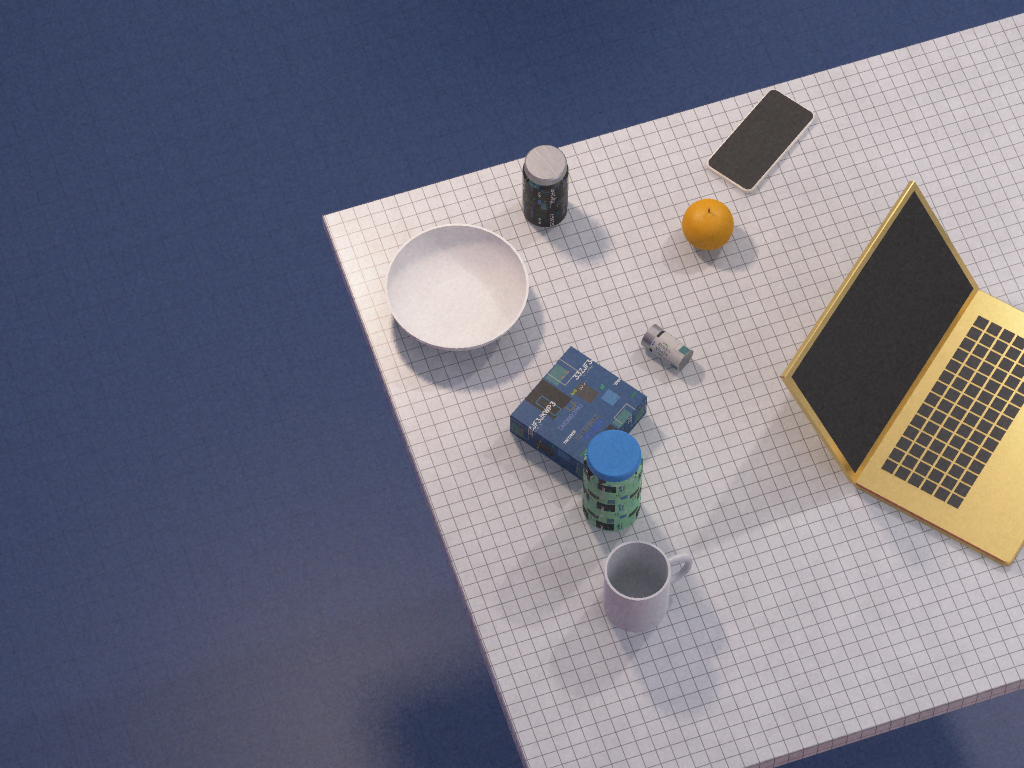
Please verify whether the lens is less than 8 meters from the point at [858, 380]. Yes or no?
=> Yes.
Which of these two is further from the camera: the point at [195, 11], the bowl at [456, 286]?
=> point at [195, 11]
Can you tell how far the jar at [612, 481] is from the camera? (in m) Leave out the unit.
=> 4.93
How far back from the lens is the point at [548, 173]? (in m) Leave out the unit.
=> 5.16
how far the bowl at [456, 286] from the laptop at [922, 385]
(in m) Leave out the unit.
=> 0.62
